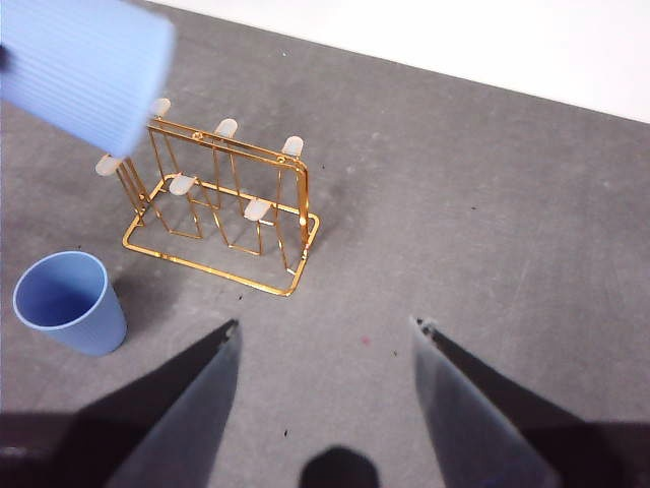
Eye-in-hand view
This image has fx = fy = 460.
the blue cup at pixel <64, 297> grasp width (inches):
4.3
